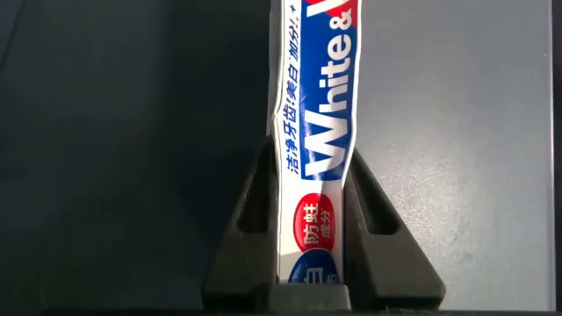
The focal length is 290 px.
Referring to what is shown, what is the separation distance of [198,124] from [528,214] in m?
0.16

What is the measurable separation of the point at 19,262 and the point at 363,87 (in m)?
0.17

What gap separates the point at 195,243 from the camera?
12.8 centimetres

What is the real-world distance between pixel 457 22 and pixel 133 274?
20.3cm

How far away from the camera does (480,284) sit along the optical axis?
12.5 centimetres

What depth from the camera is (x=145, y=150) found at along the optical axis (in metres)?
0.13

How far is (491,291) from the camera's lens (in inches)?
4.88

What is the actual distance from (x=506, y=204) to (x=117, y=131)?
0.19 meters

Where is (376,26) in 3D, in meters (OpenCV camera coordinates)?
(0.049, -0.069, 0.147)

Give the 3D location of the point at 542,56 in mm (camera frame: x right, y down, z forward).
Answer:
(138, -55, 151)

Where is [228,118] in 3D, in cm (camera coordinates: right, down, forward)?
(-2.6, -2.1, 14.0)

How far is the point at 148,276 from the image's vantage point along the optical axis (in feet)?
0.41

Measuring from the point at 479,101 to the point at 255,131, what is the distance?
113mm

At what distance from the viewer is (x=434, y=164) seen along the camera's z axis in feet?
0.44

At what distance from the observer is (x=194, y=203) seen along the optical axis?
131mm

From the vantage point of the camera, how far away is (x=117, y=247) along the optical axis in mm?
126

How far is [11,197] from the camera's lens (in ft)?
0.42

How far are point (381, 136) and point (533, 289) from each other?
9.3 cm
